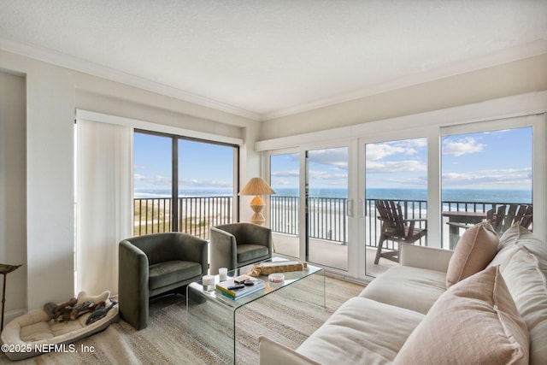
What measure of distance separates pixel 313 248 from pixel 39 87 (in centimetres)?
380

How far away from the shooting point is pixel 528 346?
2.37ft

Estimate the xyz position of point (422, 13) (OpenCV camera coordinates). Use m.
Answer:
(1.10, -1.25, 1.88)

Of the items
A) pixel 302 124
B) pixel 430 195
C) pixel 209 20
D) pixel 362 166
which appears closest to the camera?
pixel 209 20

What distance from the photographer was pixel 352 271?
136 inches

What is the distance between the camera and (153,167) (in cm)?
356

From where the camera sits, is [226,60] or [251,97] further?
[251,97]

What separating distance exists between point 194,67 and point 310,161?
2.12m

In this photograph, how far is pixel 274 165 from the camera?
455cm

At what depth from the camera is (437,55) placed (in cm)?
250

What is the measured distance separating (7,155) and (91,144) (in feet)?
2.19

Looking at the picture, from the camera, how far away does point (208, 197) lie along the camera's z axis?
4305mm

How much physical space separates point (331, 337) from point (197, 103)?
3381mm

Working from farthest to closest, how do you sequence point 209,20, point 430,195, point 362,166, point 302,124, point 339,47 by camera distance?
point 302,124, point 362,166, point 430,195, point 339,47, point 209,20

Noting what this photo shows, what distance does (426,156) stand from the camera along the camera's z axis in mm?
2957

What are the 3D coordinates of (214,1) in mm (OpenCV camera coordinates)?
(-414, -1262, 1776)

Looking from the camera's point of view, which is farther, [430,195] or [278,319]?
[430,195]

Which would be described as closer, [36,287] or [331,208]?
[36,287]

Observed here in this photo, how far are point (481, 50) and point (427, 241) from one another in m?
1.99

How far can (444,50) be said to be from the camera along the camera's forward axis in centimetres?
239

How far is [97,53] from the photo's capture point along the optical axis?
2.48 meters

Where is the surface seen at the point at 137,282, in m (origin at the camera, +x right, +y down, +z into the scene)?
(-1.20, 0.88, 2.25)

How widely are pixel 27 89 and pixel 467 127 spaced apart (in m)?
4.36
